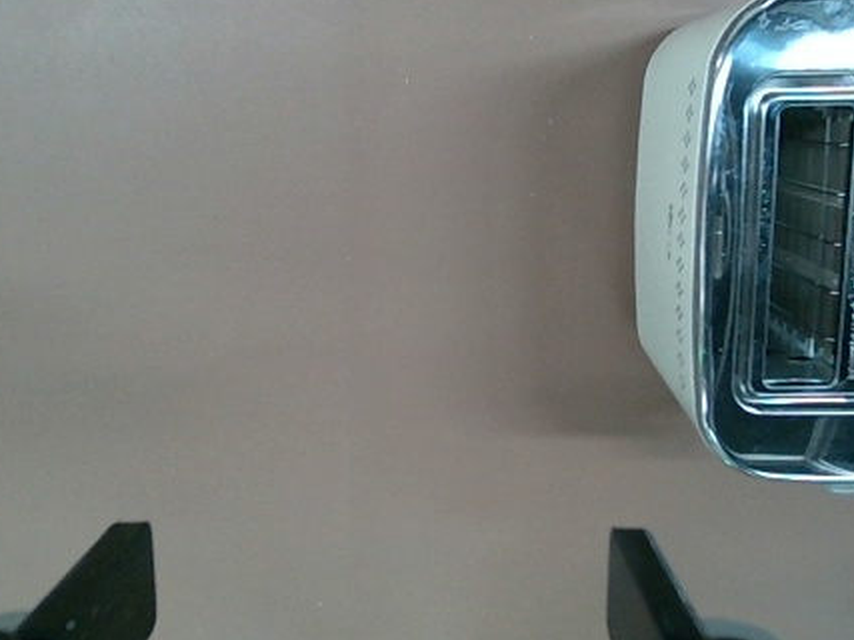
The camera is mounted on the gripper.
Find the gripper displacement, left-right and up-down in the camera view, that aligns it with the cream toaster near (845, 229). In inches, please. Answer in a sentence.
To face the cream toaster near (845, 229) head-on, the hand should translate 8.5 in right and 2.0 in up.
If the gripper moves 20 in in the direction it points, is it still short of the cream toaster near (845, 229), or not? True or false?
False
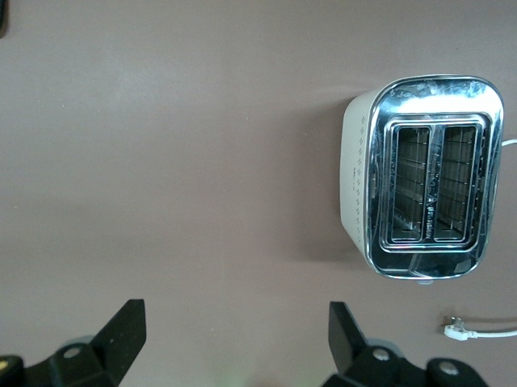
Find the gripper displacement, left-right and up-down in the camera view, that aligns it with the toaster near (427, 173). In inches, please. Answer in a sentence.
To face the toaster near (427, 173) head-on, the hand should translate 8.5 in right and 2.4 in up.
If the gripper moves 4 in in the direction it points, is it still short of the toaster near (427, 173), or not? True or false?
True
